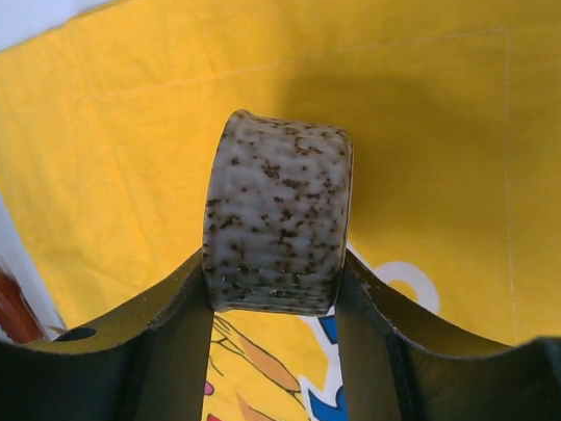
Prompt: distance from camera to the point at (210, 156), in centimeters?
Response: Depth: 20.7 centimeters.

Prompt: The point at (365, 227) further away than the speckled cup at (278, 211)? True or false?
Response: True.

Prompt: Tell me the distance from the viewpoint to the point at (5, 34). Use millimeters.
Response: Roughly 281 millimeters.

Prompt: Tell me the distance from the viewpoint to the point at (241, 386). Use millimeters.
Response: Estimated at 298 millimeters.

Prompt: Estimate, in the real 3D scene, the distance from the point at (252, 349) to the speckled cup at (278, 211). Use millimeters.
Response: Around 176 millimeters, point to point.

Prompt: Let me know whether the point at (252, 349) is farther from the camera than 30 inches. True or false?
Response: False.

